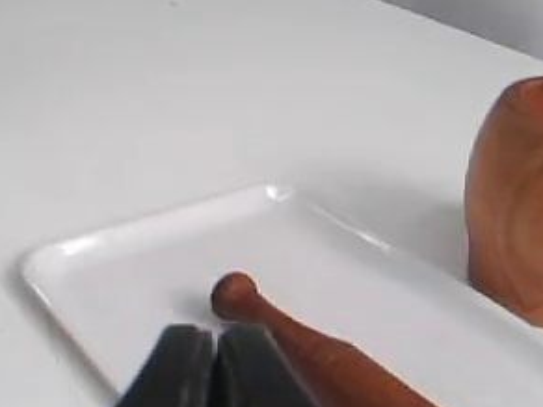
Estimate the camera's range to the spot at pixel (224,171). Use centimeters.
~59.8 cm
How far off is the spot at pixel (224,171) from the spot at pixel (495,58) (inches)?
~13.8 in
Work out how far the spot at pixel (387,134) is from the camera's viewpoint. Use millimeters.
~674 mm
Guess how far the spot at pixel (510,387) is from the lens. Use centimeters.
~43.5 cm
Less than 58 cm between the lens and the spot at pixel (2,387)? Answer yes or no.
Yes
